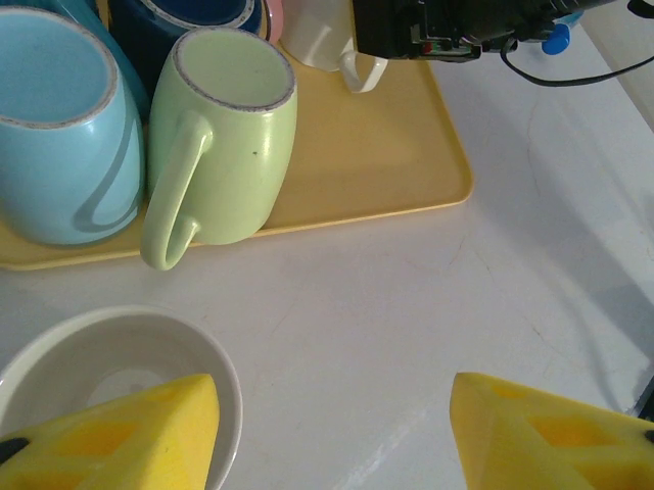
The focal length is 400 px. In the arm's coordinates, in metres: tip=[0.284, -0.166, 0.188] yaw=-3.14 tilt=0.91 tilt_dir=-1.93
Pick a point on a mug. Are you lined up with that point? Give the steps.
Mug: at (223, 117)
Spot straight below the gripper: (217, 401)
Offset right in the image ≈ -0.026 m
Offset up in the image ≈ 0.115 m
Image right, in the arm's axes = (cos(yaw), sin(yaw)) = (cos(-3.14), sin(-3.14)) = (-1.000, -0.002)
Image up, in the arm's axes = (-sin(yaw), cos(yaw)) = (0.002, -1.000)
Move = offset right * image right + offset up * image up = -0.026 * (-1.000, -0.002) + 0.115 * (0.002, -1.000) = (0.026, -0.115) m
New position = tip + move = (0.284, -0.166) + (0.026, -0.115) = (0.310, -0.281) m
Distance to move = sqrt(0.026^2 + (-0.115)^2) = 0.118 m
Lined up (within 0.02 m)? 0.118 >= 0.02, so no
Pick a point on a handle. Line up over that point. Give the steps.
Handle: at (169, 230)
Spot straight below the gripper: (217, 401)
Offset right in the image ≈ -0.041 m
Offset up in the image ≈ 0.076 m
Image right, in the arm's axes = (cos(yaw), sin(yaw)) = (cos(-3.14), sin(-3.14)) = (-1.000, -0.002)
Image up, in the arm's axes = (-sin(yaw), cos(yaw)) = (0.002, -1.000)
Move = offset right * image right + offset up * image up = -0.041 * (-1.000, -0.002) + 0.076 * (0.002, -1.000) = (0.041, -0.076) m
New position = tip + move = (0.284, -0.166) + (0.041, -0.076) = (0.325, -0.242) m
Distance to move = sqrt(0.041^2 + (-0.076)^2) = 0.086 m
Lined up before moving (within 0.02 m)? 0.086 >= 0.02, so no
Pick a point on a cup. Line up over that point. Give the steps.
Cup: at (317, 36)
Spot straight below the gripper: (217, 401)
Offset right in the image ≈ 0.046 m
Offset up in the image ≈ 0.270 m
Image right, in the arm's axes = (cos(yaw), sin(yaw)) = (cos(-3.14), sin(-3.14)) = (-1.000, -0.002)
Image up, in the arm's axes = (-sin(yaw), cos(yaw)) = (0.002, -1.000)
Move = offset right * image right + offset up * image up = 0.046 * (-1.000, -0.002) + 0.270 * (0.002, -1.000) = (-0.045, -0.270) m
New position = tip + move = (0.284, -0.166) + (-0.045, -0.270) = (0.239, -0.436) m
Distance to move = sqrt((-0.045)^2 + (-0.270)^2) = 0.274 m
Lined up before moving (within 0.02 m)? 0.274 >= 0.02, so no
